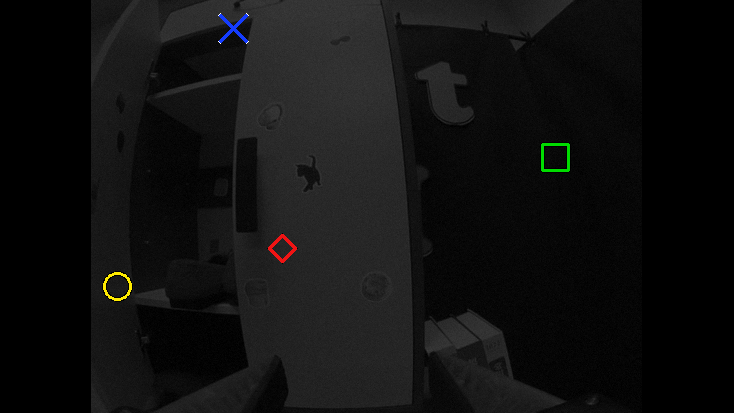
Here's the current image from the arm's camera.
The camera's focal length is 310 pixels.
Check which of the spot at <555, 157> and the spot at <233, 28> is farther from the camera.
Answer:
the spot at <555, 157>
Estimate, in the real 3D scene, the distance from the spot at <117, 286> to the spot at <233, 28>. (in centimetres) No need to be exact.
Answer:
64 centimeters
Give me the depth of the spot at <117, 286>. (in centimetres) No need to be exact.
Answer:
38 centimeters
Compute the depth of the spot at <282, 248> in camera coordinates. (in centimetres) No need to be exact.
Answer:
41 centimeters
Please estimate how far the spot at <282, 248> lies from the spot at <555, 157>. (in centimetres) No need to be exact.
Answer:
97 centimeters
